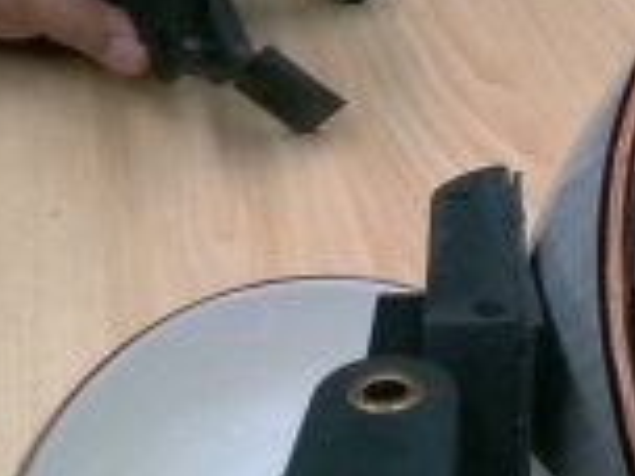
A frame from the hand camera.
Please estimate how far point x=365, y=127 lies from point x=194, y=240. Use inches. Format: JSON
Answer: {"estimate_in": 3}
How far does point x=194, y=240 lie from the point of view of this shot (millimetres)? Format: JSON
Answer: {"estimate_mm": 347}
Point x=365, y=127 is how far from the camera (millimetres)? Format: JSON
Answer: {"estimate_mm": 378}
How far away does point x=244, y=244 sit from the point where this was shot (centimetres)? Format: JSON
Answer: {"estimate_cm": 34}
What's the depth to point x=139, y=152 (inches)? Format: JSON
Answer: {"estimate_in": 15}
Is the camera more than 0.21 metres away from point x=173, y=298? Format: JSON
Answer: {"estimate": true}
